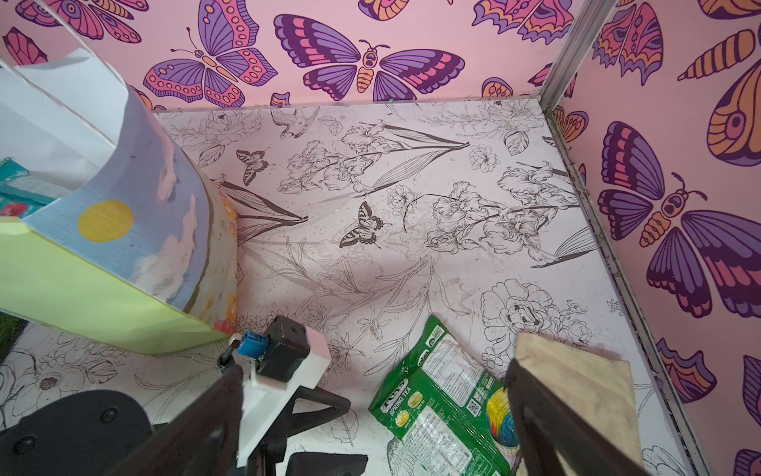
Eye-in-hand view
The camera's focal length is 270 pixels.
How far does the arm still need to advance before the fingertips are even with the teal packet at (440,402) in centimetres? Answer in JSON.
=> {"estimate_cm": 12.5}
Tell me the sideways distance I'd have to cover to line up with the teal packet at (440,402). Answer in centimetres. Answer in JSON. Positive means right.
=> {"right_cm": 7.2}
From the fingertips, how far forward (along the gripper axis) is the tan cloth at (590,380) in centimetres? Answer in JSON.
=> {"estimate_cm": 15.0}
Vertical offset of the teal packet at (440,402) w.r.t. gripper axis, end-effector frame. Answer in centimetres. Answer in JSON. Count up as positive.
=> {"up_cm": -20.0}
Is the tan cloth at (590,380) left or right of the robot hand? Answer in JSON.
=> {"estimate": "right"}
